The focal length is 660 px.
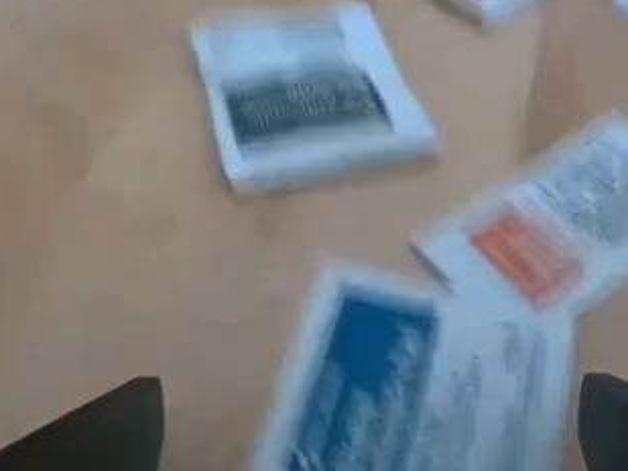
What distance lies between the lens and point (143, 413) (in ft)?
0.303

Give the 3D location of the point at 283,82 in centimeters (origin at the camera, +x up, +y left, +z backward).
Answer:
(3.7, 0.7, -16.5)

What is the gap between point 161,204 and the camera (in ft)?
0.466

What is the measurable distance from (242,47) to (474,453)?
0.115m

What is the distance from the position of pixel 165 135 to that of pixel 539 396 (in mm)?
99

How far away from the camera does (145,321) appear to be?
0.125 metres

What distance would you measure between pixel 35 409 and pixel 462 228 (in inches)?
3.58

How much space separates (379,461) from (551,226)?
65 millimetres

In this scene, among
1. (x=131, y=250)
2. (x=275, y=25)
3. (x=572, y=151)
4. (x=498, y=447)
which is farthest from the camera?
(x=275, y=25)

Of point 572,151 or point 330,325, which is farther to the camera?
point 572,151

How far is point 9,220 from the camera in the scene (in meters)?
0.138

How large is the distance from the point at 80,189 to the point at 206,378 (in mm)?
54

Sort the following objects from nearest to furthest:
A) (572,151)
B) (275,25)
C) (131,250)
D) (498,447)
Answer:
(498,447), (131,250), (572,151), (275,25)

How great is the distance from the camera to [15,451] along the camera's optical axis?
73 millimetres

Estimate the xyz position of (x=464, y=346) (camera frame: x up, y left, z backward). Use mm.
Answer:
(-21, -29, -124)

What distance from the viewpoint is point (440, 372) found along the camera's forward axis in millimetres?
120

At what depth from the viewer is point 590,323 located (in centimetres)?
12.8

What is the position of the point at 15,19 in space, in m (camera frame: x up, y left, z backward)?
(0.057, 0.079, -0.179)

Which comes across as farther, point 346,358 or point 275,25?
point 275,25

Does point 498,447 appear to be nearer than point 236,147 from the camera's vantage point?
Yes

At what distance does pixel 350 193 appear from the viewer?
0.477 ft

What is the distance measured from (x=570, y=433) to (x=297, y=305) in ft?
0.181

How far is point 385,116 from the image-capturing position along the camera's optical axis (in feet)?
0.520
